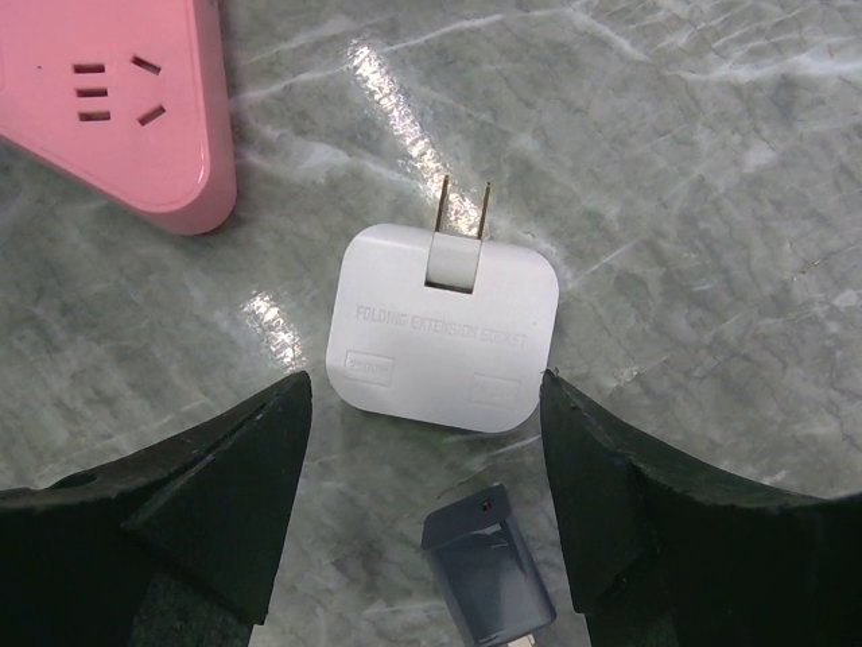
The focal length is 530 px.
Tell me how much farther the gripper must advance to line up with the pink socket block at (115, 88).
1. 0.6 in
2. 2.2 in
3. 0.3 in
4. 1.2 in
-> 2.
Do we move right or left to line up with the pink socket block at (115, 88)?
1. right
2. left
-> 2.
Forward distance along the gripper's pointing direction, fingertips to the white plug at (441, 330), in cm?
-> 1.6 cm
